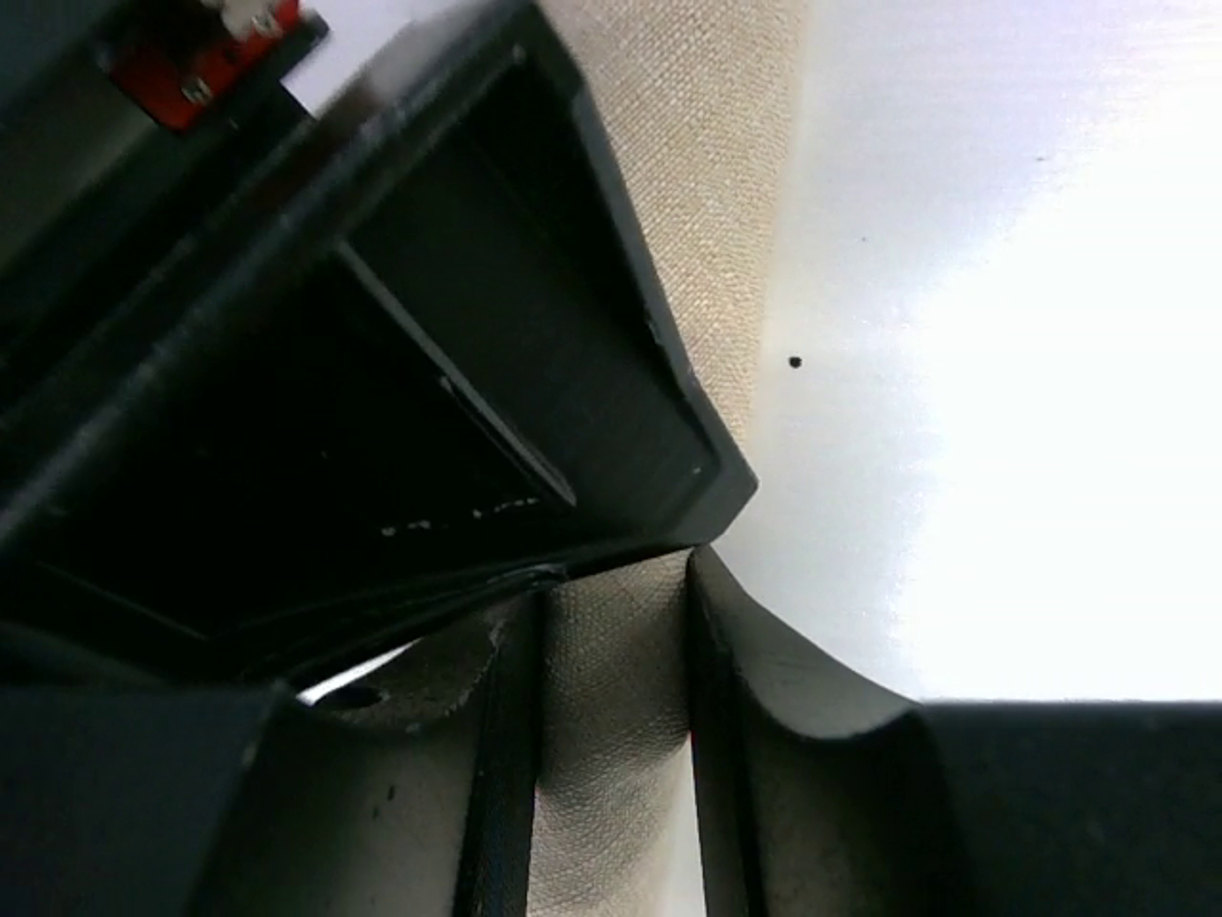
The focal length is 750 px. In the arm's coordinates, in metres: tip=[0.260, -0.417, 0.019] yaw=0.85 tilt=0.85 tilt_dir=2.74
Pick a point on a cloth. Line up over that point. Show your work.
Cloth: pixel (694, 77)
Where the gripper would land: (613, 555)
Offset right in the image ≈ 0.020 m
Offset up in the image ≈ 0.082 m
Image right, in the arm's axes = (cos(yaw), sin(yaw)) = (cos(0.85), sin(0.85)) = (0.660, 0.751)
Image up, in the arm's axes = (-sin(yaw), cos(yaw)) = (-0.751, 0.660)
Move = offset right · image right + offset up · image up = 0.020 · (0.660, 0.751) + 0.082 · (-0.751, 0.660) = (-0.048, 0.069) m
New position = tip + move = (0.260, -0.417) + (-0.048, 0.069) = (0.212, -0.348) m
Length of the move = √((-0.048)² + 0.069²) = 0.084 m
Lined up to begin with (within 0.02 m)? 0.084 ≥ 0.02, so no
